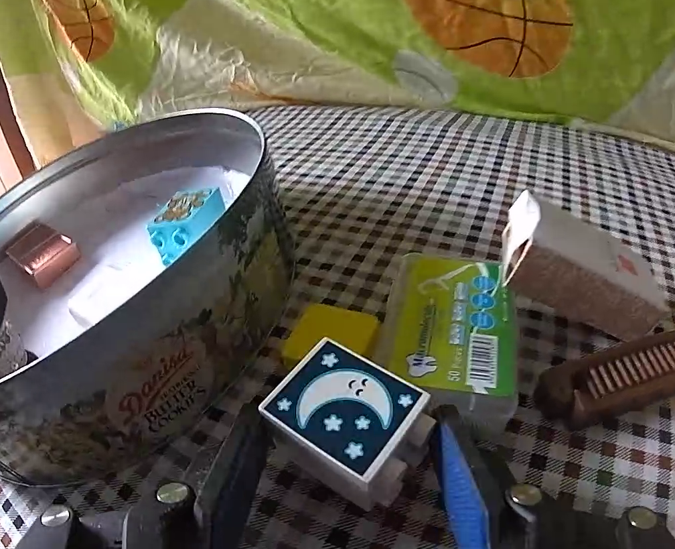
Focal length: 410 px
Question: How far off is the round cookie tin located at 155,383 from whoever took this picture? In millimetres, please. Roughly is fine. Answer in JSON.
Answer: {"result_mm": 132}

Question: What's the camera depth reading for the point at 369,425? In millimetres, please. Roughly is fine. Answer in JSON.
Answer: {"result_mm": 101}

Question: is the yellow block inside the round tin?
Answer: no, it's outside on the cloth

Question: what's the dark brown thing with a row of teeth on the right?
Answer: a comb, looks like a folding one

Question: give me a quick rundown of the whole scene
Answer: The gripper is at the bottom with a moon-and-stars block between its fingers, over a checkered cloth. A round Danisa butter cookie tin on the left has a few small blocks in it, and a yellow block, a green-labelled plastic case, a small carton and a brown comb sit outside it. Behind everything is a green and white fabric with basketballs printed on it.

